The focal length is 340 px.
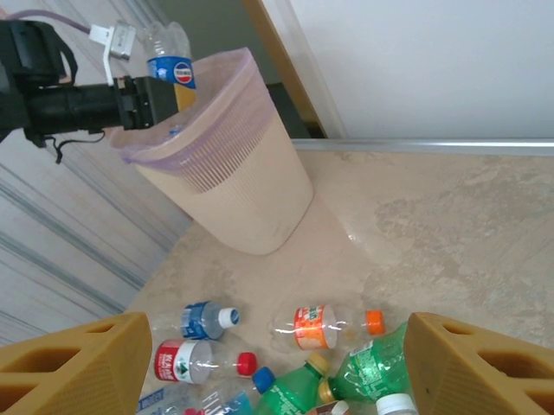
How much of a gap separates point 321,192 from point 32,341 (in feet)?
2.120

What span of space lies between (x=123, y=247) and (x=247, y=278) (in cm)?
35.1

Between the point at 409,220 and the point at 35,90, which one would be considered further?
the point at 409,220

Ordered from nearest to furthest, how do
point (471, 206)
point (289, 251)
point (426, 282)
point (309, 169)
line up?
point (426, 282) → point (471, 206) → point (289, 251) → point (309, 169)

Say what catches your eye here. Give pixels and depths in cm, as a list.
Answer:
- bag-lined bin (242,190): 54.3 cm

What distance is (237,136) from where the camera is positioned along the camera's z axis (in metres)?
0.499

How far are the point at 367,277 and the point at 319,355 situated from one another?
146mm

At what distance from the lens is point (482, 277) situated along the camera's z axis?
444mm

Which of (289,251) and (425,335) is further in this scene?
(289,251)

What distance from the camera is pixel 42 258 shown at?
0.687 meters

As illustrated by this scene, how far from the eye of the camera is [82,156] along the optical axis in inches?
28.27

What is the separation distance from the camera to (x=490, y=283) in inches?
17.13

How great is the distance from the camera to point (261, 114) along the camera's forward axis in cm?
53.3

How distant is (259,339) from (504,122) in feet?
1.890

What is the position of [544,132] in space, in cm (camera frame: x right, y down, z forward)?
(46.8, -12.6, 58.6)

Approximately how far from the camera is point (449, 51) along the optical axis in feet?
1.868

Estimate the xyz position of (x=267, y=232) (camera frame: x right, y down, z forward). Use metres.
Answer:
(-0.014, 0.048, 0.614)

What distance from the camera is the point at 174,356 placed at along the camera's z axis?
513 mm
